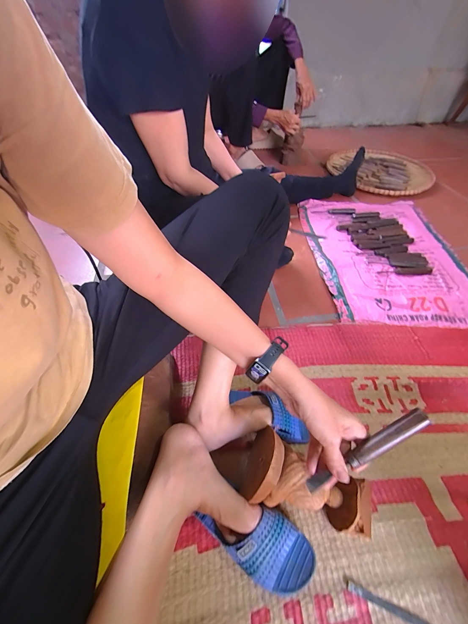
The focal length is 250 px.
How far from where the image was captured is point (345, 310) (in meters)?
0.70

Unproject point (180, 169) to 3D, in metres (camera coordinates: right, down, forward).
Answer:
(-0.120, -0.319, 0.563)

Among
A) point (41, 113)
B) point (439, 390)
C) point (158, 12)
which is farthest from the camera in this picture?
point (439, 390)

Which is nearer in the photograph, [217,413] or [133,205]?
[133,205]

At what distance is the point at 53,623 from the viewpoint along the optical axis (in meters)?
0.25

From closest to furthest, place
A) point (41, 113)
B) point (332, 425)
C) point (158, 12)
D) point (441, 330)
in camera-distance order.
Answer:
point (41, 113) < point (332, 425) < point (158, 12) < point (441, 330)

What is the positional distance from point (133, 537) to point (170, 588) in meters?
0.14

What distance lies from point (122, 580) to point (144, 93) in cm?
71.8

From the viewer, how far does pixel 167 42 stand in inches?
16.84

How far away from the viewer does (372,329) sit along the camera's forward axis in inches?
25.78

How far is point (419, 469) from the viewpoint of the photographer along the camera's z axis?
1.528ft

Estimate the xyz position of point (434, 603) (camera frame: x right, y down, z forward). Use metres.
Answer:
(0.288, 0.419, 0.363)

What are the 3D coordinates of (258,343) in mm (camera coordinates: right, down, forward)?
(31, 40, 319)

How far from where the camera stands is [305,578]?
14.40 inches

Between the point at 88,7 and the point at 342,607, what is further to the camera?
the point at 88,7

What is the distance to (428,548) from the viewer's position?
400 millimetres

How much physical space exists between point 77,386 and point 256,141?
5.108 ft

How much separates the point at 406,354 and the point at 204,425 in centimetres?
51.3

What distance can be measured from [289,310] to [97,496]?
0.60 meters

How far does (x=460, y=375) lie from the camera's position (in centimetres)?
56.7

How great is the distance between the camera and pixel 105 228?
0.23 meters

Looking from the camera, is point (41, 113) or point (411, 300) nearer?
point (41, 113)

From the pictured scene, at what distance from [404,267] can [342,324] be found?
0.36 meters
